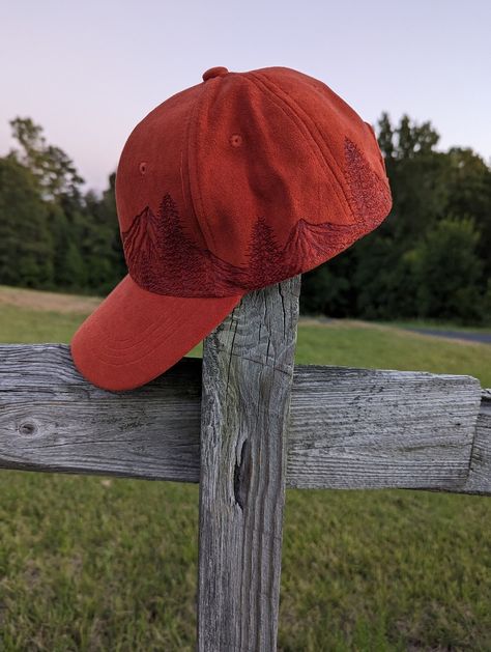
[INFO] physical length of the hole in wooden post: 45 mm.
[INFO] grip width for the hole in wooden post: 10 mm.
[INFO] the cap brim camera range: 474 mm.
